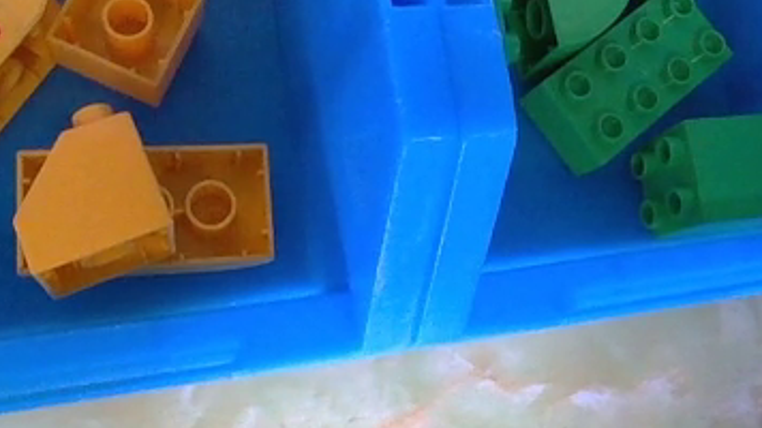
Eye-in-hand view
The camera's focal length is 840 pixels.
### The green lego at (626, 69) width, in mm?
31 millimeters

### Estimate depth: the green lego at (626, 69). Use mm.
263 millimeters

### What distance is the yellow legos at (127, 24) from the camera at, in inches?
9.3 inches

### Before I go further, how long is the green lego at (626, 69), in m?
0.066 meters

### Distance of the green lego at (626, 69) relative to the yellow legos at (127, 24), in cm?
15.0 centimeters

